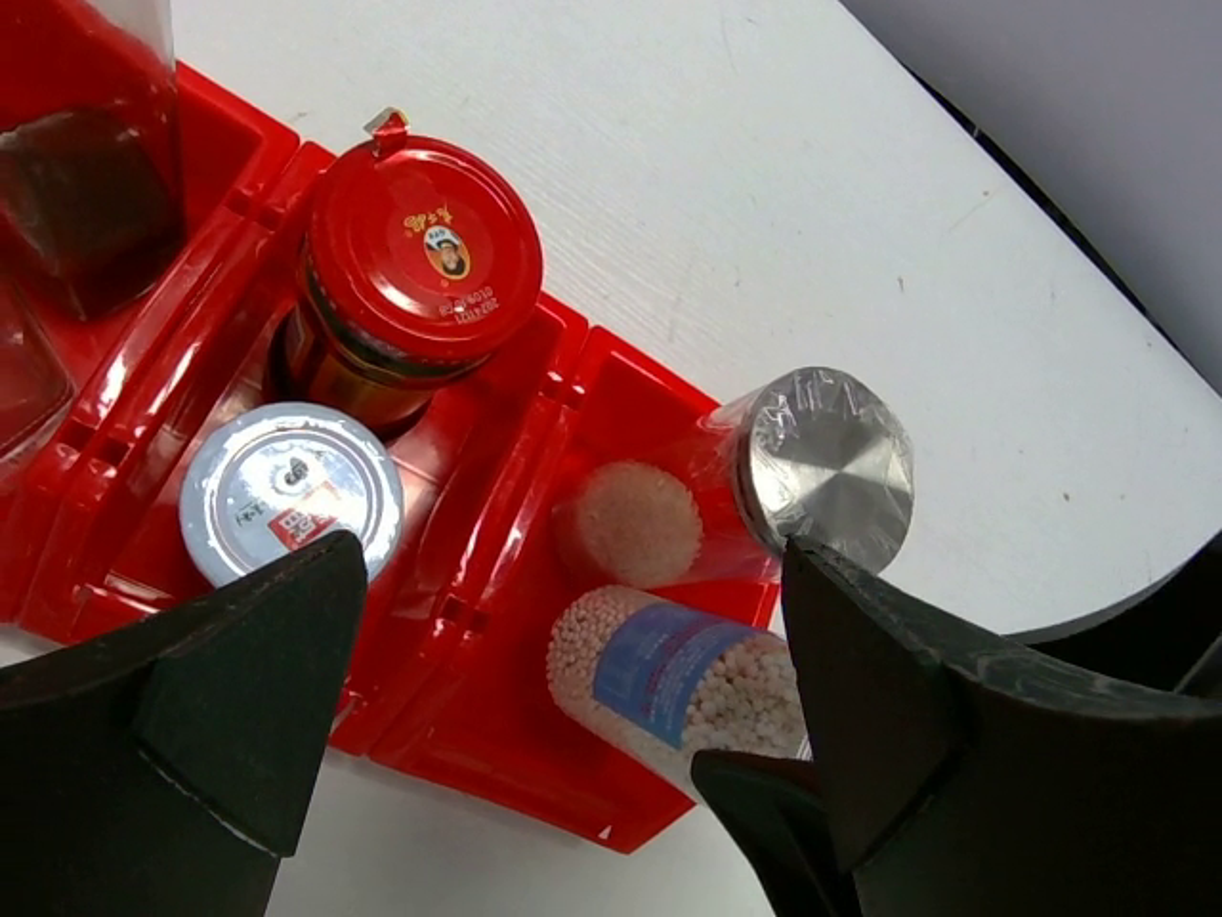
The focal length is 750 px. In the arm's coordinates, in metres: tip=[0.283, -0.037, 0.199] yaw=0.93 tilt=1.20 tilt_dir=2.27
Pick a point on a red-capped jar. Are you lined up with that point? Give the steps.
Red-capped jar: at (422, 253)
Going straight down, the gripper lands at: (360, 606)
Error right in the picture: about -0.020 m (as if seen from straight overhead; perspective puts the point's pixel right of the landing spot)
Error up in the picture: about 0.085 m
Picture right, in the arm's axes = (cos(yaw), sin(yaw)) = (cos(0.93), sin(0.93)) = (0.598, 0.802)
Picture up, in the arm's axes = (-sin(yaw), cos(yaw)) = (-0.802, 0.598)
Move = error right * picture right + error up * picture up = -0.020 * (0.598, 0.802) + 0.085 * (-0.802, 0.598) = (-0.080, 0.035) m
New position = tip + move = (0.283, -0.037) + (-0.080, 0.035) = (0.203, -0.002) m
Length of the move = sqrt((-0.080)^2 + 0.035^2) = 0.087 m
Lined up (within 0.02 m)? 0.087 >= 0.02, so no
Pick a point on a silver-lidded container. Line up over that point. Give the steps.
Silver-lidded container: at (291, 472)
Going straight down, the gripper lands at: (360, 606)
Error right in the picture: about -0.043 m
Error up in the picture: about 0.031 m
Picture right, in the arm's axes = (cos(yaw), sin(yaw)) = (cos(0.93), sin(0.93)) = (0.598, 0.802)
Picture up, in the arm's axes = (-sin(yaw), cos(yaw)) = (-0.802, 0.598)
Move = error right * picture right + error up * picture up = -0.043 * (0.598, 0.802) + 0.031 * (-0.802, 0.598) = (-0.051, -0.016) m
New position = tip + move = (0.283, -0.037) + (-0.051, -0.016) = (0.232, -0.053) m
Length of the move = sqrt((-0.051)^2 + (-0.016)^2) = 0.053 m
Already lined up (within 0.02 m)? 0.053 >= 0.02, so no
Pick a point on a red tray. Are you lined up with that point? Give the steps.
Red tray: at (455, 682)
Going straight down, the gripper lands at: (360, 606)
Error right in the picture: about 0.019 m
Error up in the picture: about -0.028 m
Picture right, in the arm's axes = (cos(yaw), sin(yaw)) = (cos(0.93), sin(0.93)) = (0.598, 0.802)
Picture up, in the arm's axes = (-sin(yaw), cos(yaw)) = (-0.802, 0.598)
Move = error right * picture right + error up * picture up = 0.019 * (0.598, 0.802) + (-0.028) * (-0.802, 0.598) = (0.034, -0.002) m
New position = tip + move = (0.283, -0.037) + (0.034, -0.002) = (0.317, -0.039) m
Length of the move = sqrt(0.034^2 + (-0.002)^2) = 0.034 m
Lined up (within 0.02 m)? 0.034 >= 0.02, so no
